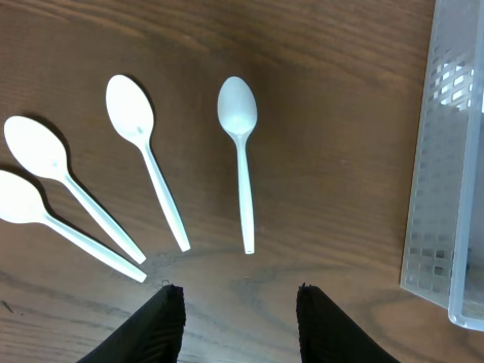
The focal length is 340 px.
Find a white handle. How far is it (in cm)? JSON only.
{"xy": [105, 220], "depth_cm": 29.7}
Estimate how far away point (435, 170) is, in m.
0.295
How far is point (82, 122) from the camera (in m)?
0.308
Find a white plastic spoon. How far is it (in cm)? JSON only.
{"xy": [127, 103], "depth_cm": 30.7}
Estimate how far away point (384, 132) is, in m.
0.333
